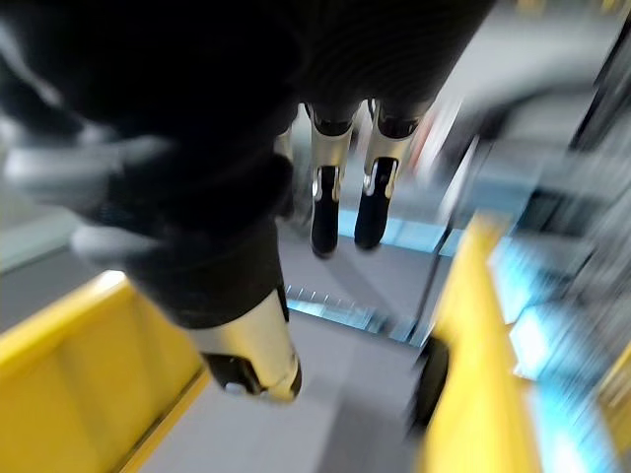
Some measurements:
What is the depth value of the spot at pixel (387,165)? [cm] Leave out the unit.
14.2

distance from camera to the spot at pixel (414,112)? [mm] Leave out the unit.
95

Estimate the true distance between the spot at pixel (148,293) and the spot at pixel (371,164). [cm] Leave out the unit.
11.4

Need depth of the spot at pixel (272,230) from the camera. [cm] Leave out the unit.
7.0

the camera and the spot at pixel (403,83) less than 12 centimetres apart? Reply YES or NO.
YES

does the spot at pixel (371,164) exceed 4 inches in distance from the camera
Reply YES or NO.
YES

